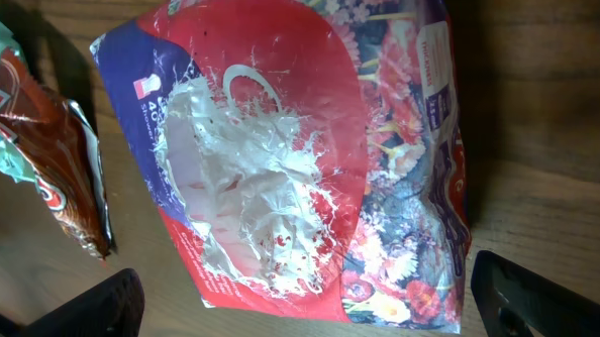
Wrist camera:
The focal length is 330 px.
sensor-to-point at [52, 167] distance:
8.4 inches
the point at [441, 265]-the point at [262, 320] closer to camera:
The point at [441, 265]
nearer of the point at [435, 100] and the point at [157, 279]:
The point at [435, 100]
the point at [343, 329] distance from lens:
8.0 inches
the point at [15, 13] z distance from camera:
8.3 inches
